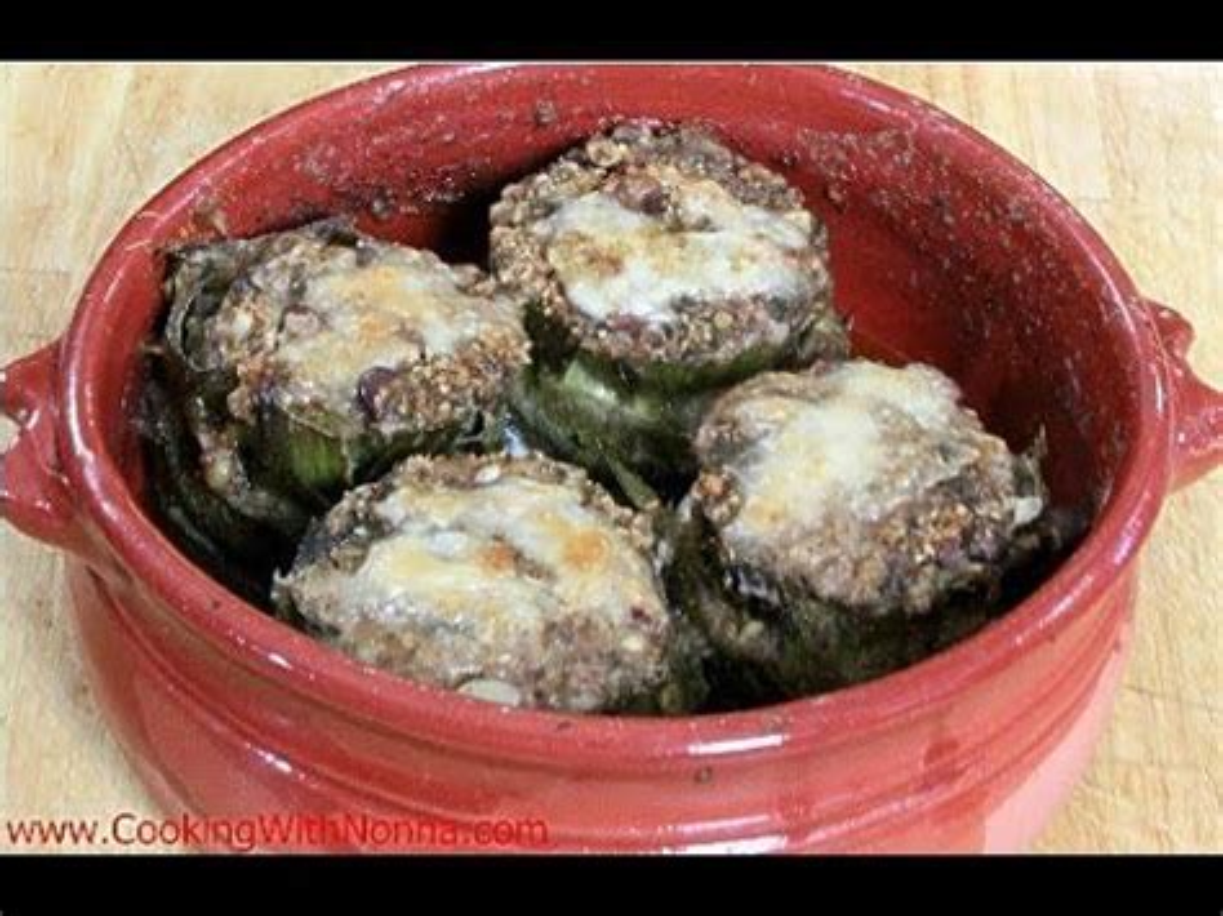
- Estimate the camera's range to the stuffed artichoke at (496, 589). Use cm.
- I'd estimate 69.2 cm.
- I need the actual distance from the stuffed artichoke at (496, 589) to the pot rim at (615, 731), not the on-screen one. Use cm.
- The distance is about 6.0 cm.
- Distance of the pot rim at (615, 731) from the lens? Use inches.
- Maybe 25.3 in.
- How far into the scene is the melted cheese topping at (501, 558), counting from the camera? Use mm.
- I'd say 699 mm.
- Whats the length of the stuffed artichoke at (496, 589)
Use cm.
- My estimate is 8.0 cm.
